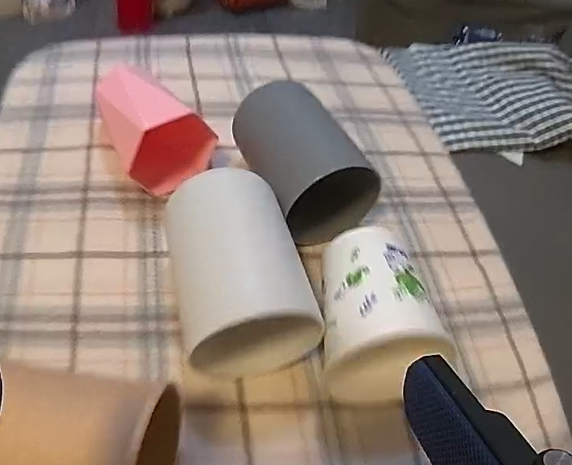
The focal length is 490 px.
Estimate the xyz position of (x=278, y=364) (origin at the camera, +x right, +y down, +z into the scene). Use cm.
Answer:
(-0.3, 7.5, 27.4)

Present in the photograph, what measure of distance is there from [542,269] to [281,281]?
55.6 centimetres

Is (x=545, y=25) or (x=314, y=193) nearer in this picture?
(x=314, y=193)

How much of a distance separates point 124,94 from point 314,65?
0.23 m

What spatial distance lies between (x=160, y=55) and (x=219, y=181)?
0.859 feet

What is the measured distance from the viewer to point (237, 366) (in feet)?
0.88

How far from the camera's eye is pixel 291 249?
260 mm

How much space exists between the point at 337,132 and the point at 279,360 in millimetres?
147

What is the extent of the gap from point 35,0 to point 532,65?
61.19 inches

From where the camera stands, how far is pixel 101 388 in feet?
0.58

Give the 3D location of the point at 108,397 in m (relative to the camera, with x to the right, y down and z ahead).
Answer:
(-0.066, 0.064, 0.172)

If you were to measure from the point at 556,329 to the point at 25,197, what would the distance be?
638 millimetres

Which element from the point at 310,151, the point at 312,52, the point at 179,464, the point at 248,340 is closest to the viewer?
the point at 179,464

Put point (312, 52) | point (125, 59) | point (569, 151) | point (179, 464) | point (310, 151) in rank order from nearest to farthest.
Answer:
point (179, 464)
point (310, 151)
point (125, 59)
point (312, 52)
point (569, 151)

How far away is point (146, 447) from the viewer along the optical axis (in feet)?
0.73

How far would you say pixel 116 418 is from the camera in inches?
6.41

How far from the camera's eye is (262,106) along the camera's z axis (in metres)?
0.33

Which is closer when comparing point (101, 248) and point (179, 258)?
point (179, 258)

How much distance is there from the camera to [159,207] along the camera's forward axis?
339 millimetres

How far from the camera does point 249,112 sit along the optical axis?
33.5 centimetres

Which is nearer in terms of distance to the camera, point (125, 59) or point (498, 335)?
point (498, 335)

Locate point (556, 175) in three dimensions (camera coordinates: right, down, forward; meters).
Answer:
(0.488, -0.096, 0.778)

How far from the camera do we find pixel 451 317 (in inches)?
12.51
